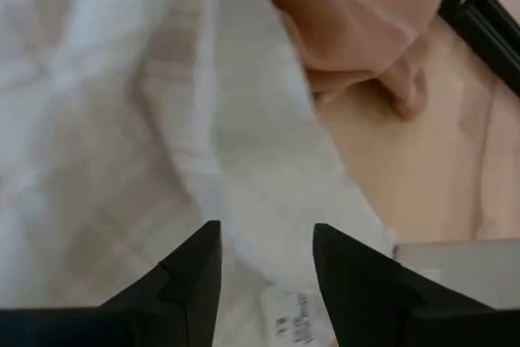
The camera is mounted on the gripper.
<question>would 0.1 m of forward travel leave the gripper short of the small label at pixel 281,321</question>
<answer>no</answer>
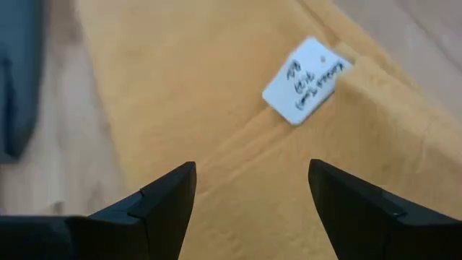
<question>would 0.1 m of forward travel leave the gripper short of the yellow towel at pixel 216,123</question>
<answer>no</answer>
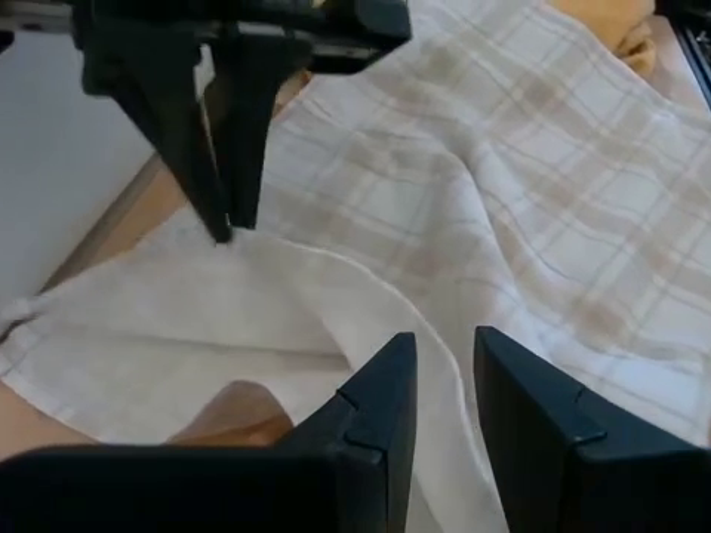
<question>would 0.1 m of forward travel leave the gripper short of the towel at pixel 557,193</question>
<answer>yes</answer>
